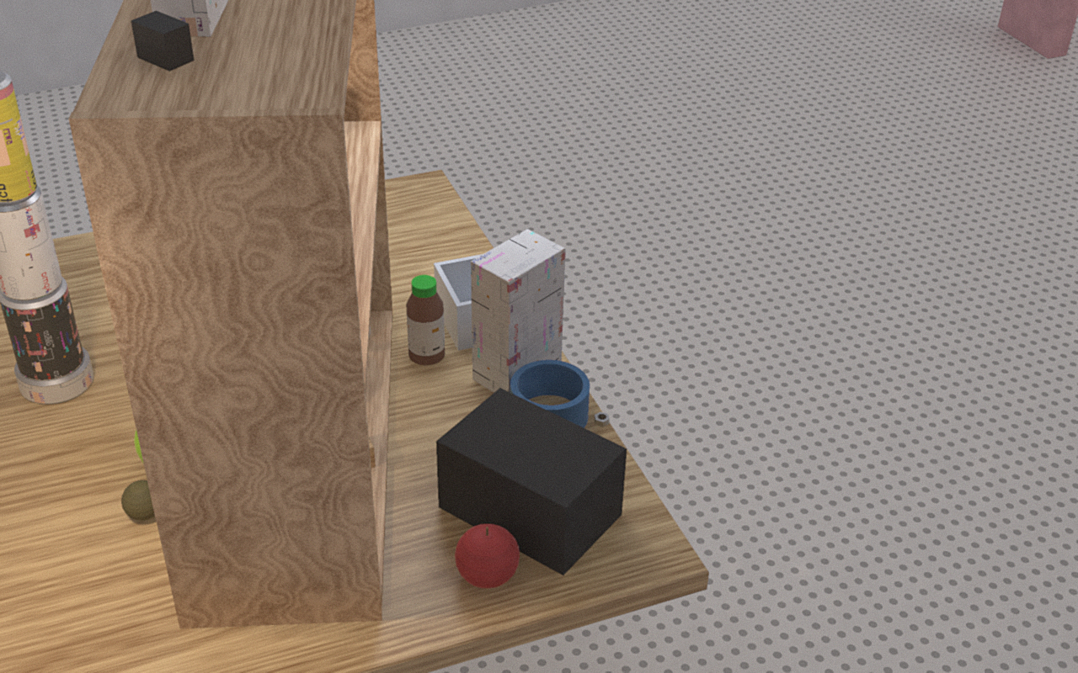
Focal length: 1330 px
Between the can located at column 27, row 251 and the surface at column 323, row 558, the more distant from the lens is the can located at column 27, row 251.
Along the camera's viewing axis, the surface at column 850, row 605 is 7.7 ft out.
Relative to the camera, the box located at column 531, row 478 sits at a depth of 4.4 ft.
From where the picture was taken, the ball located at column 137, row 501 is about 4.5 ft away.
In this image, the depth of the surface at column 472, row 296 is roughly 5.0 ft.
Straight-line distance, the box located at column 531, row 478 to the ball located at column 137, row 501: 1.4 ft.
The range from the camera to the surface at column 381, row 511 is 4.6 ft.
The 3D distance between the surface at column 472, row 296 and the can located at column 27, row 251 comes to 1.6 ft.
